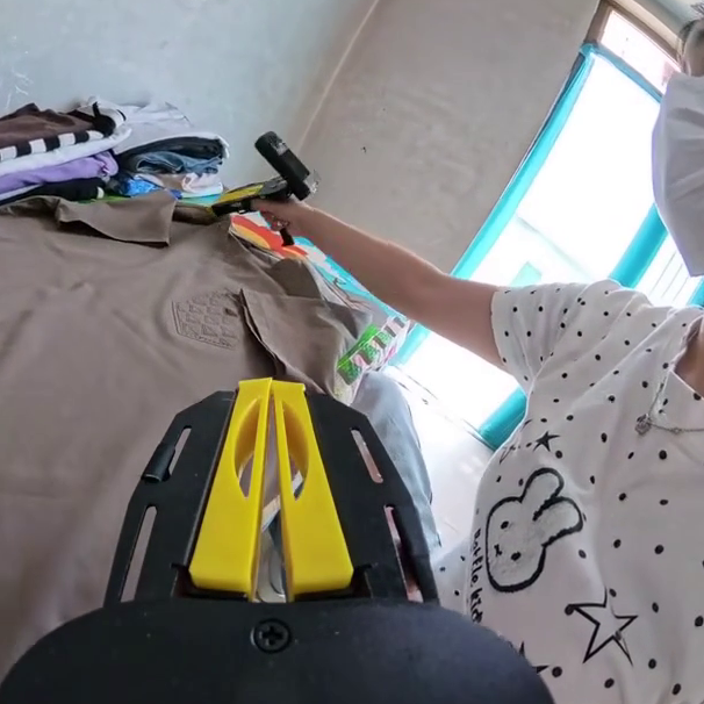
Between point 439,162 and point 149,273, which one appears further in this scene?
point 439,162

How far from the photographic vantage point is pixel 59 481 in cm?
16.7

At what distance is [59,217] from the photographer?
15.94 inches

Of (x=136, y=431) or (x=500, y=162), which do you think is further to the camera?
(x=500, y=162)

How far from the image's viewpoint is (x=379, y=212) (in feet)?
5.889

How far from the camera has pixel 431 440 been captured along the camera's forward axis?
6.178ft

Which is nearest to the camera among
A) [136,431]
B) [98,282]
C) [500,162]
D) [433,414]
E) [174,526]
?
[174,526]

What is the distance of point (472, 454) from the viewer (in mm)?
1997

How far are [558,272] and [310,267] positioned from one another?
173.5 centimetres

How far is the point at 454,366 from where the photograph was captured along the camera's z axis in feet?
6.841

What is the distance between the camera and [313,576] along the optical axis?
57 millimetres

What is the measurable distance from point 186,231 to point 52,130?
0.427m

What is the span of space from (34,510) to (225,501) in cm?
21.9

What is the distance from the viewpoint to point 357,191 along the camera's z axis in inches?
70.34

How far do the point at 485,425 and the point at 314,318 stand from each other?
195.1 cm

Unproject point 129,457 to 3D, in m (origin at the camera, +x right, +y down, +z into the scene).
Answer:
(-0.181, 0.086, 0.217)

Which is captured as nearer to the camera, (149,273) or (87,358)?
(87,358)

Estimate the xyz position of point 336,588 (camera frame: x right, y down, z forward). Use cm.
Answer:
(-0.1, 4.9, 5.7)

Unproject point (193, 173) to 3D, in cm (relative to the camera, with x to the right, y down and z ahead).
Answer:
(-42.7, -52.5, 78.6)

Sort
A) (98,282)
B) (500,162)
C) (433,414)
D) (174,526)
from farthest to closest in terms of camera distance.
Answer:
(433,414)
(500,162)
(98,282)
(174,526)

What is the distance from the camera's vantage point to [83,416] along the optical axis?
0.707 ft

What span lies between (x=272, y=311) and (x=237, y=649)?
49.0 cm

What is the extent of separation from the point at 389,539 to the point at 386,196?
75.98 inches
